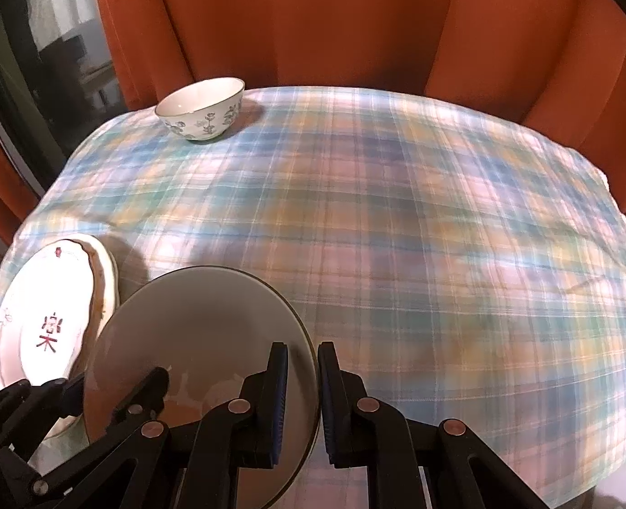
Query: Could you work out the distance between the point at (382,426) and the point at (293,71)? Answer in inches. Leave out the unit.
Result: 20.6
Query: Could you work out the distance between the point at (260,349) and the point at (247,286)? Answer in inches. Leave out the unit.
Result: 1.4
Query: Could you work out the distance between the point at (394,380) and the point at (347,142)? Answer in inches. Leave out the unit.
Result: 11.3
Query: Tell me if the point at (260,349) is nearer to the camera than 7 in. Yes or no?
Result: Yes.
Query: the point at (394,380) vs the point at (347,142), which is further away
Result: point at (347,142)
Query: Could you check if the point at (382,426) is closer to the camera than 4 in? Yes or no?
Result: Yes.
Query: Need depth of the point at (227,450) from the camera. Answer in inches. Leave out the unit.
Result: 2.2
